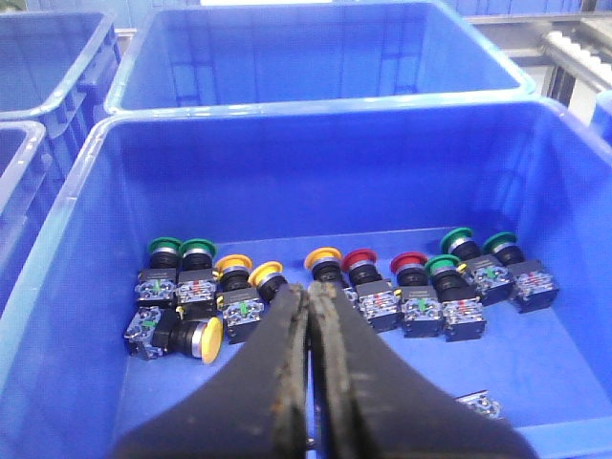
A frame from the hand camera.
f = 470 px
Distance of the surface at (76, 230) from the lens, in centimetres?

Roughly 32.5 centimetres.

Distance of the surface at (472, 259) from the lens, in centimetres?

Roughly 47.0 centimetres.

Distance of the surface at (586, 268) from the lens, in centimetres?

Roughly 40.8 centimetres.

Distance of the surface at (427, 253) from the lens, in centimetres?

Roughly 51.8 centimetres.

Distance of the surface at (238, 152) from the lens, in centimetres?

Roughly 45.3 centimetres.

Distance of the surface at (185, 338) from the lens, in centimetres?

Roughly 40.1 centimetres.

